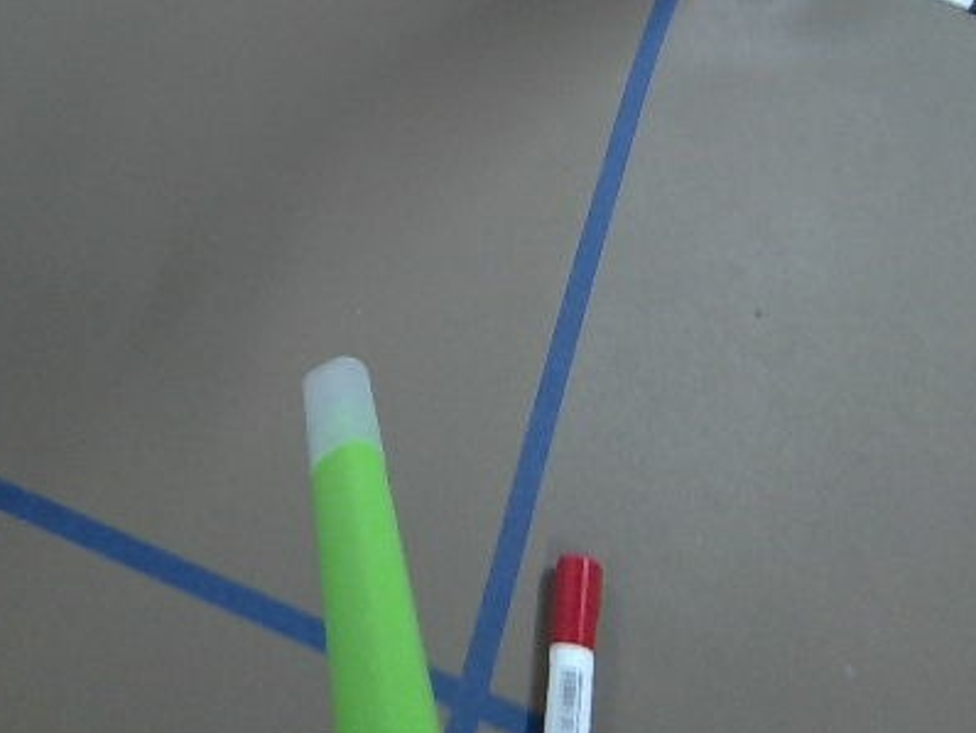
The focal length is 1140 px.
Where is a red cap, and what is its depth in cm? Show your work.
Pixel: (579, 574)
Endpoints: (573, 644), (582, 554)
Size in the image = √((582 - 573)² + (644 - 554)²) = 90 px
Physical size ≈ 2.9 cm
Depth = focal length × physical size / size in the image = 1140 × 2.9 / 90 = 36.7 cm
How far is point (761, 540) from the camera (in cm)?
40.5
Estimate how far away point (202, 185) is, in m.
0.471
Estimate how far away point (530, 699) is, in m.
0.366
